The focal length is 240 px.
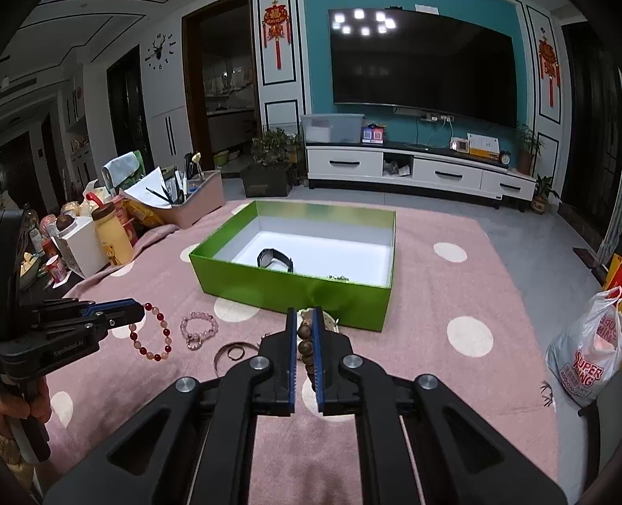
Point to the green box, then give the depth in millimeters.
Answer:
[293,288], 286 millimeters

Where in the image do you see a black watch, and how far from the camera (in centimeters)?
(275, 260), 42.3 centimeters

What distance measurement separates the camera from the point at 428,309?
308 millimetres

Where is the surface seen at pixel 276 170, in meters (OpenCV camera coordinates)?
(-0.269, -0.634, 1.814)

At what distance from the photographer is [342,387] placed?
0.07 meters

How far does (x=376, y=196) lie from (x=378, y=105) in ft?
2.60

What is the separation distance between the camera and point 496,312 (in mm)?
281

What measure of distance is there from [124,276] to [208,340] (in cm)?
28.6

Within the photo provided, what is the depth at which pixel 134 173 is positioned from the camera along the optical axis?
61.7 cm

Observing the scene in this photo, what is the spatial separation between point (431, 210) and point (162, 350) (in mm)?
1789

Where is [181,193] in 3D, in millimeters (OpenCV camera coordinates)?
(-331, -152, 554)

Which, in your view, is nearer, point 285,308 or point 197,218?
point 285,308

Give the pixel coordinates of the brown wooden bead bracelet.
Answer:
[305,344]

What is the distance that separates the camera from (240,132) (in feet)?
11.20

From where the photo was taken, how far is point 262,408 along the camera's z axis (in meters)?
0.06

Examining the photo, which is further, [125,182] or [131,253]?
[125,182]

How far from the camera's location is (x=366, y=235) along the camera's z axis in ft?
1.46

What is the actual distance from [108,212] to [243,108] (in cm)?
381.5

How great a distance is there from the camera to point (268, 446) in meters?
0.17

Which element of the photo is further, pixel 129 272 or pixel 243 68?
pixel 243 68
